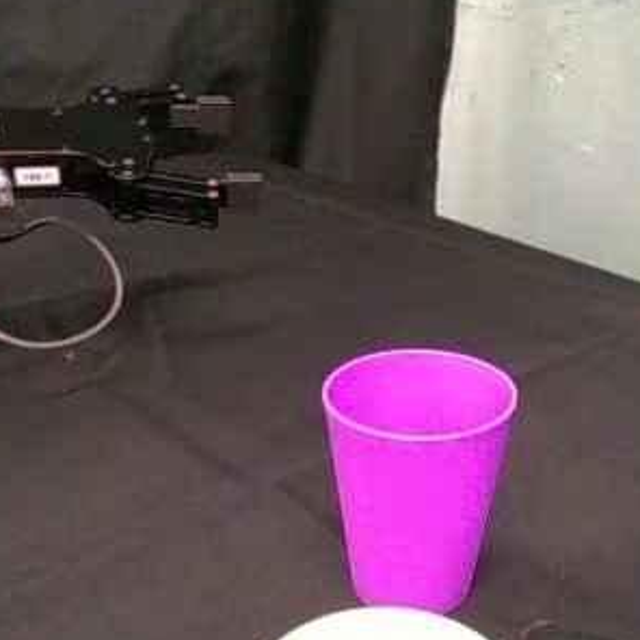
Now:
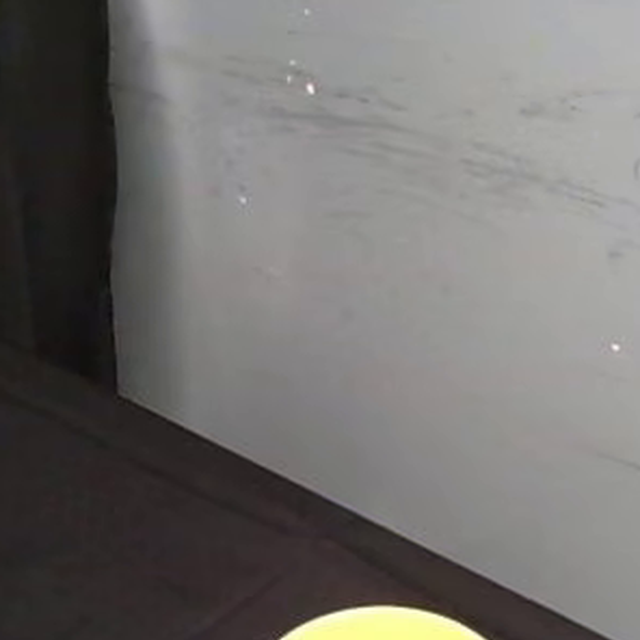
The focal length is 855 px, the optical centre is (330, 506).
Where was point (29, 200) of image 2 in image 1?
[366, 81]
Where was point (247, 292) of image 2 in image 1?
[554, 169]
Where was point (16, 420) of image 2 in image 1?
[374, 232]
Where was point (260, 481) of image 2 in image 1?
[597, 275]
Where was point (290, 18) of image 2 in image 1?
out of view
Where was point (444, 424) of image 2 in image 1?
out of view
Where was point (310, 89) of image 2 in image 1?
out of view
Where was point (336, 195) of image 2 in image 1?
out of view
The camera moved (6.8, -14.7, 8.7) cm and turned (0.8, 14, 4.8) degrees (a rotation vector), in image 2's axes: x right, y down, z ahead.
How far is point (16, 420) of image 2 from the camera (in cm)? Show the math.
In image 1: (374, 232)
Lens distortion: small
Corrected for the turn = (374, 232) rotated by (-0.8, -14, -4.8) degrees = (140, 246)
Disparity in y = 246 - 420 = -174 px
Pixels from centre = 246 - 506 = -260 px
Depth = (focal length × move down - pixels from centre × move ahead) / disparity = (855 × (-14.7) - (-260) × 8.7) / (-174) = (-12568.5 - (-2262)) / (-174) = -10306.5 / (-174) = 59.2 cm
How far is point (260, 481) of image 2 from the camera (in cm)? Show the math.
In image 1: (597, 275)
Lens distortion: small
Corrected for the turn = (597, 275) rotated by (-0.8, -14, -4.8) degrees = (361, 285)
Disparity in y = 285 - 481 = -196 px
Pixels from centre = 285 - 506 = -221 px
Depth = (focal length × move down - pixels from centre × move ahead) / disparity = (855 × (-14.7) - (-221) × 8.7) / (-196) = (-12568.5 - (-1922.7)) / (-196) = -10645.8 / (-196) = 54.3 cm
